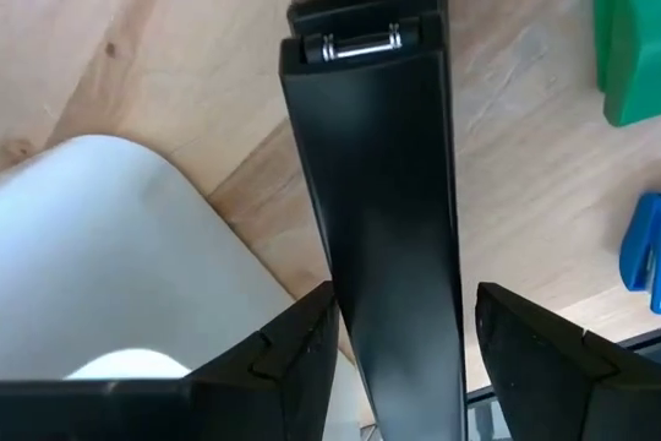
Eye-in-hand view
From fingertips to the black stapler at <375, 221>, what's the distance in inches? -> Measured from the fingertips, the black stapler at <375, 221> is 1.4 in away.
